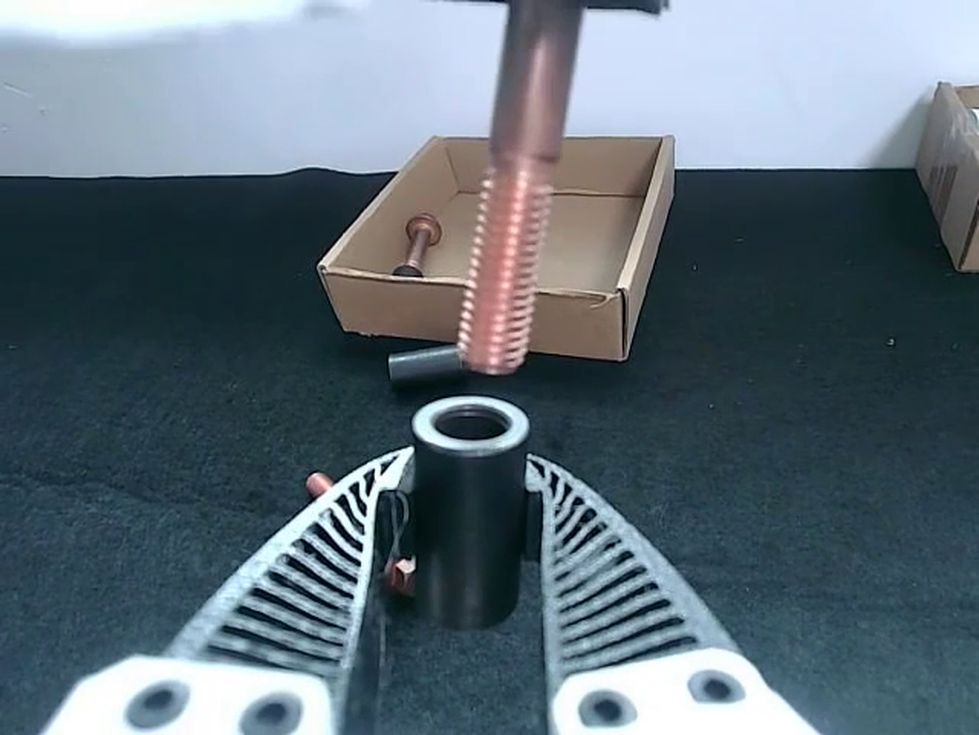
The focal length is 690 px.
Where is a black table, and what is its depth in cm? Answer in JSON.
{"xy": [794, 460], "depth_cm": 26.6}
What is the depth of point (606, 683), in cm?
7.8
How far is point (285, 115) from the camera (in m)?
0.506
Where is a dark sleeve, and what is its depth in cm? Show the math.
Pixel: (468, 536)
Edge pixels: (471, 397), (471, 628)
Span in the image = 628 − 397 = 231 px
True span ≈ 4.1 cm
Depth = focal length × true span / span in the image = 690 × 4.1 / 231 = 12.2 cm
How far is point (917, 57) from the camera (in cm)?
37.4
